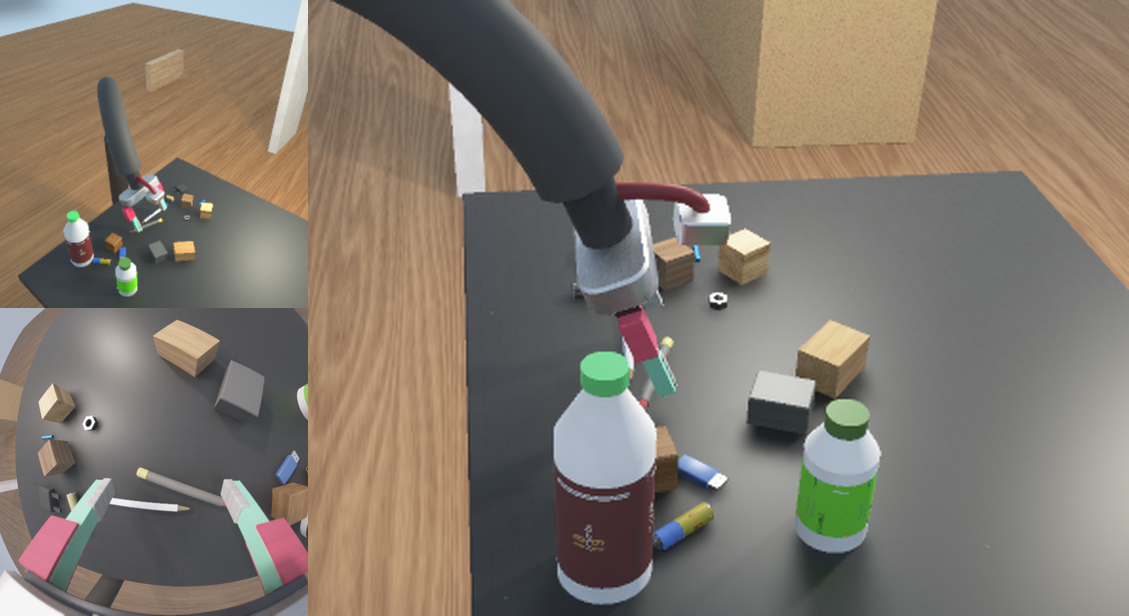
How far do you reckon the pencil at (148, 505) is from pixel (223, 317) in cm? 29.3
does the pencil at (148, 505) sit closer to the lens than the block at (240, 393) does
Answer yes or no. No.
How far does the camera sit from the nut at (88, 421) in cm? 15.5
